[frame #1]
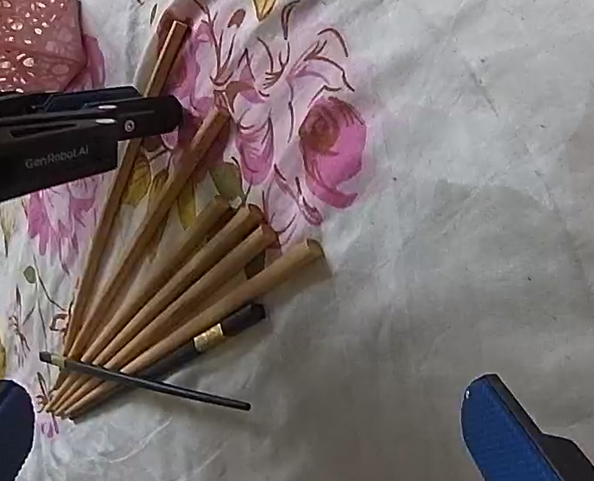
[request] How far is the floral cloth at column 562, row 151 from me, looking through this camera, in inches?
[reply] about 5.6 inches
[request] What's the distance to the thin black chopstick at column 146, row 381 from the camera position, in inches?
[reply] about 10.3 inches
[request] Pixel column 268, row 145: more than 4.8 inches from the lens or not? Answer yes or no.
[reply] yes
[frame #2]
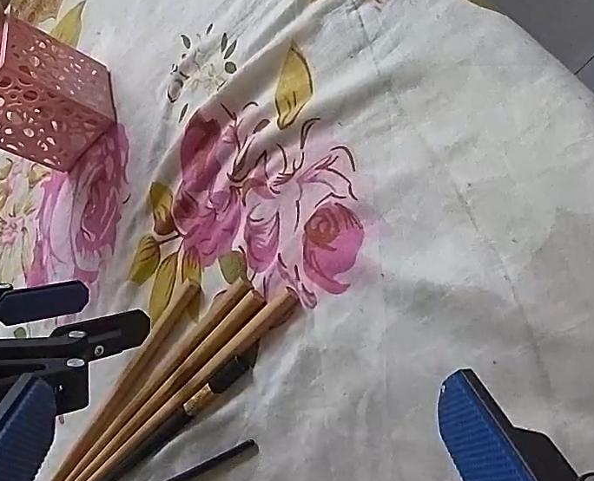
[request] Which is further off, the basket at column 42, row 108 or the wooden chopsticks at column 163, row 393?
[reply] the basket
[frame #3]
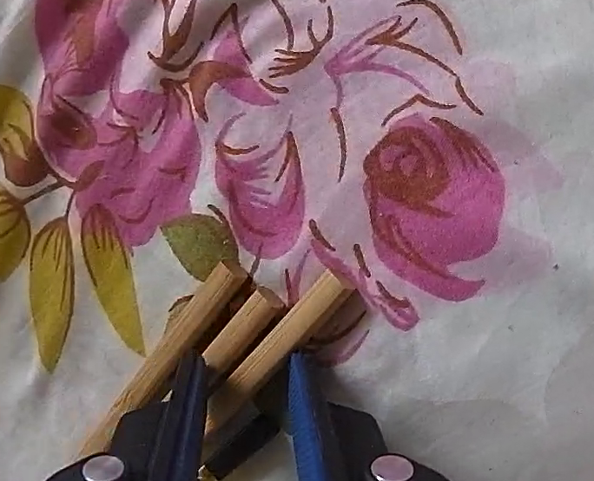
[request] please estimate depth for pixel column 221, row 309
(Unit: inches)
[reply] about 5.0 inches
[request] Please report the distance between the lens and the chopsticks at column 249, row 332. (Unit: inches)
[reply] about 4.9 inches
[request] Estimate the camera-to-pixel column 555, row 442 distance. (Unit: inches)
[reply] about 4.4 inches
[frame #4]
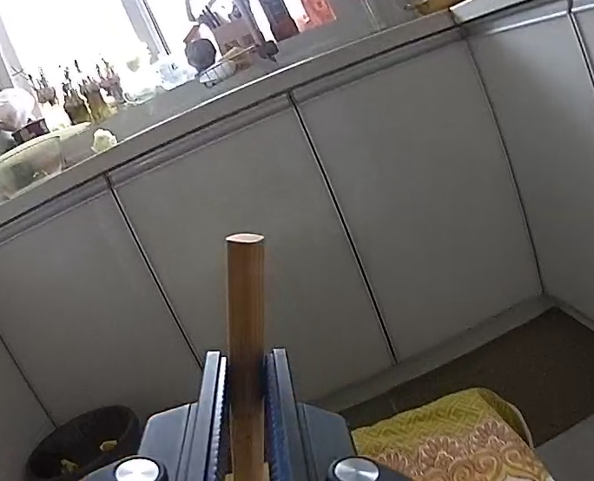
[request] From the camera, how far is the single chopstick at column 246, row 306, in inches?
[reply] about 4.6 inches
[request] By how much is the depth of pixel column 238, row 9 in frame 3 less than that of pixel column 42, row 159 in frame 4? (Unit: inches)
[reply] 43.2 inches
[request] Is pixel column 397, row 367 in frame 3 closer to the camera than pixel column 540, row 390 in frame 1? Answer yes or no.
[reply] yes
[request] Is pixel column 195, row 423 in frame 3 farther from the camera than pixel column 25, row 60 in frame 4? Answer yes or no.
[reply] no
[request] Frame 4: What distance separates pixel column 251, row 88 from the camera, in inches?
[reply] about 40.2 inches
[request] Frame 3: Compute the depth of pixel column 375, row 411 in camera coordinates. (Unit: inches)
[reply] about 4.8 inches
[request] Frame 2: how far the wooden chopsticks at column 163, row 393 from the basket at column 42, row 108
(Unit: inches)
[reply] about 8.6 inches
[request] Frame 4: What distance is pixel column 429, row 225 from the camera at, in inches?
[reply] about 44.8 inches
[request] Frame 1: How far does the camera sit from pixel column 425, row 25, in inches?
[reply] about 6.7 inches
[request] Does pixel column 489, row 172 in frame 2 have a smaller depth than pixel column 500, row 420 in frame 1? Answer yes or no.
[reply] no
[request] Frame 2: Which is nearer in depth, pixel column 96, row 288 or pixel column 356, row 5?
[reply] pixel column 356, row 5
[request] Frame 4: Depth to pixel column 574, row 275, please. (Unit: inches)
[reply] about 40.7 inches
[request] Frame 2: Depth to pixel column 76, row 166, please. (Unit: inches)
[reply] about 15.4 inches
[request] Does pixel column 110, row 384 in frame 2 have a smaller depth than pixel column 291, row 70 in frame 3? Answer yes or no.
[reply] no
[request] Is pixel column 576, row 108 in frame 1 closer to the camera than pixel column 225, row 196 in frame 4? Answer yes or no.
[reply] yes
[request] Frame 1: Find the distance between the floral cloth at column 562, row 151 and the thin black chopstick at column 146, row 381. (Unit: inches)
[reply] about 8.6 inches
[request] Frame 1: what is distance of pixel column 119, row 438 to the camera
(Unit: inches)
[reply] about 11.5 inches
